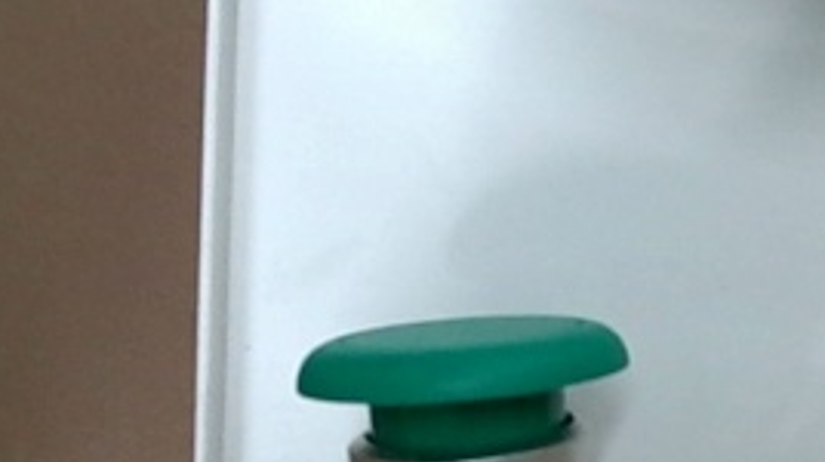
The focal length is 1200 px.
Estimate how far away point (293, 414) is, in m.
0.18
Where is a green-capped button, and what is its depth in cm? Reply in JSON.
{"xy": [472, 386], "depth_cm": 13.0}
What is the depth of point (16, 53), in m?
0.26
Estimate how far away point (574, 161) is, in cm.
17.9
